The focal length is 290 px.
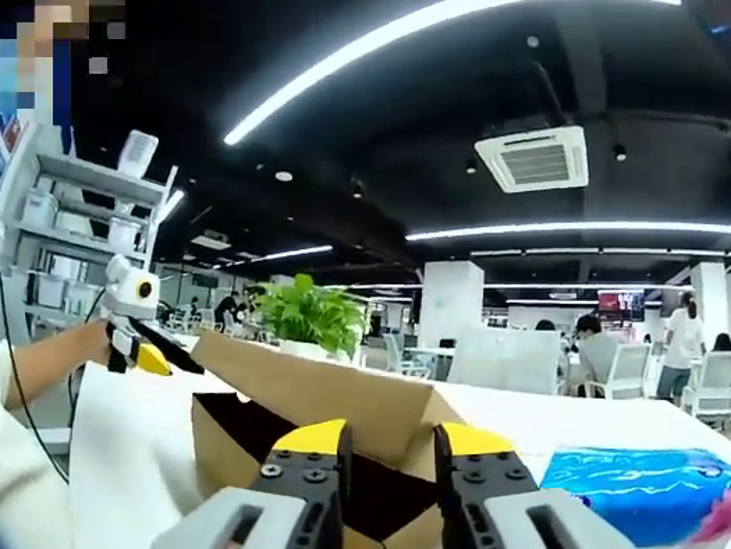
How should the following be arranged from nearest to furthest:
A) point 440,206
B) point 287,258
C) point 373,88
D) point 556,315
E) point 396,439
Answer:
point 396,439
point 373,88
point 440,206
point 556,315
point 287,258

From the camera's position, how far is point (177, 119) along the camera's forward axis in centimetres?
229.3

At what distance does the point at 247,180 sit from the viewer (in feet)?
11.85

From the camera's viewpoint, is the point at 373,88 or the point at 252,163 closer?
the point at 373,88

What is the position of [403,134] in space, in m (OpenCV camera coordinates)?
(0.343, -1.350, 2.575)

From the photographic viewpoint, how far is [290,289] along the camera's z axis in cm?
87.4

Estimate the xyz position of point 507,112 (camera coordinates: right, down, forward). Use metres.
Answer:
(1.164, -1.394, 1.985)

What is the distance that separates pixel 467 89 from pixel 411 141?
852 mm

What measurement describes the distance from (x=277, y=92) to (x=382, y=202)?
2252 mm

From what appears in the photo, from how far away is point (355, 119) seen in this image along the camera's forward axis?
2453mm

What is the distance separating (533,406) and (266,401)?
2.677 feet

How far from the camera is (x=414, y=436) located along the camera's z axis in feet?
0.34

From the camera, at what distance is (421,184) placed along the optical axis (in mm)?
3345

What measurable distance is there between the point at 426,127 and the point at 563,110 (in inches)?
49.53

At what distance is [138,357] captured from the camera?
0.769ft

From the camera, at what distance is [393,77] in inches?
75.42

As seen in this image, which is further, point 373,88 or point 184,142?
point 184,142

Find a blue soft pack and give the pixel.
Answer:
(652, 503)
